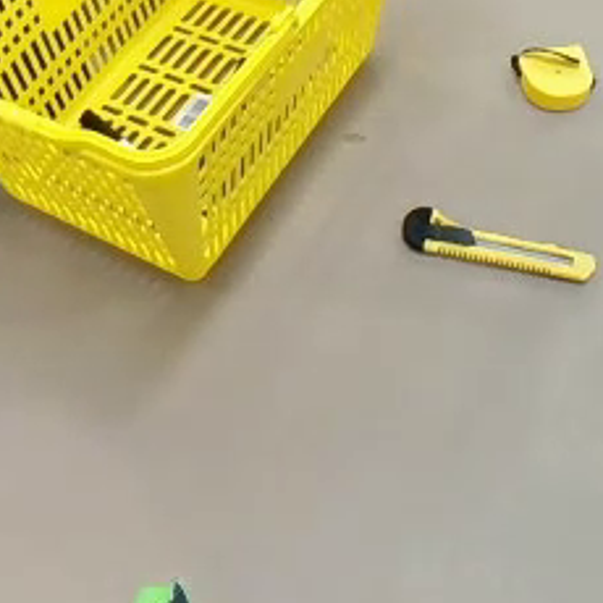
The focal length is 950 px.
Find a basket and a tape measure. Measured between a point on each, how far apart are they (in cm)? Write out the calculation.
Basket: at (169, 19), depth ≈ 81.0 cm
Tape measure: at (554, 74), depth ≈ 77.2 cm
Gap across the image ≈ 34.1 cm
Depth gap = 81.0 - 77.2 = 3.8 cm
Total distance = √(gap across the image² + depth gap²) = √(34.1² + 3.8²) = 34.3 cm
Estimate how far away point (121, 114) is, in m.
0.758
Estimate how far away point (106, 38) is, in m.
0.757
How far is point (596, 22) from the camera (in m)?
0.840
